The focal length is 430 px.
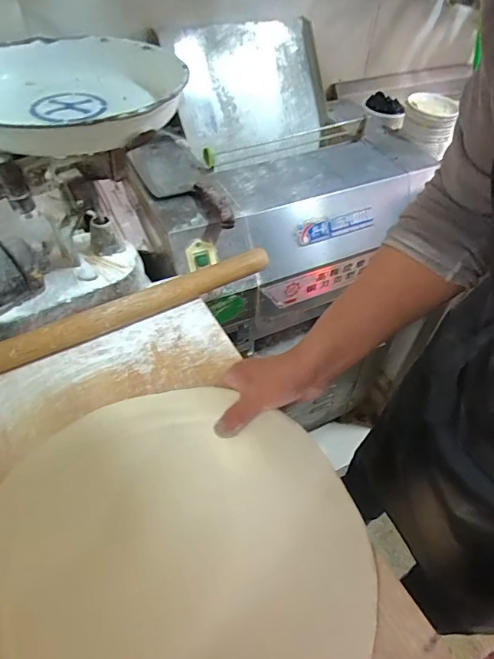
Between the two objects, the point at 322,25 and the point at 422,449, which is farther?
the point at 322,25

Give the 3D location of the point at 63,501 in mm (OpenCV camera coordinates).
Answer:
(-188, 182, 443)

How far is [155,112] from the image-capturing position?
46.2 centimetres

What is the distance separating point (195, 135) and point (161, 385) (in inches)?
23.27

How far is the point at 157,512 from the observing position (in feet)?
1.455

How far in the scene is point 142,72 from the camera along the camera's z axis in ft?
1.938

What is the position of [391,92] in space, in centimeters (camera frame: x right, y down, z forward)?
(39.9, -63.3, 123.0)

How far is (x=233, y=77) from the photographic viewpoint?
37.39 inches

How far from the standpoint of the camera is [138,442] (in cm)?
48.4

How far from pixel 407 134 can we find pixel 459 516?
773mm

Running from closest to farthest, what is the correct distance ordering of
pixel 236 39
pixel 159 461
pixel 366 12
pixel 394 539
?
pixel 159 461 < pixel 236 39 < pixel 366 12 < pixel 394 539

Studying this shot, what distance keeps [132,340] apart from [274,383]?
0.240 meters

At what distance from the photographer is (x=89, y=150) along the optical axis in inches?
17.91

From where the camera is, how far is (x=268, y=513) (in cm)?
44.0

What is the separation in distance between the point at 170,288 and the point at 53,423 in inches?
9.24

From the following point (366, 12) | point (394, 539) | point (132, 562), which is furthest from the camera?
point (394, 539)

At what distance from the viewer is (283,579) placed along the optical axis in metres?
0.405

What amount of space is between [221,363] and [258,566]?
25.0 centimetres

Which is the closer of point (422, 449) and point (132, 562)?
point (132, 562)

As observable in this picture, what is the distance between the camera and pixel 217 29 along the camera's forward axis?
36.18 inches

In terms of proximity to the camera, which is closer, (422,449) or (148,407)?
(148,407)

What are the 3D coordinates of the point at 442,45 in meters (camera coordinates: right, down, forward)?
(0.514, -0.728, 1.184)

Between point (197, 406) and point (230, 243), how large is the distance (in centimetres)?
34.6
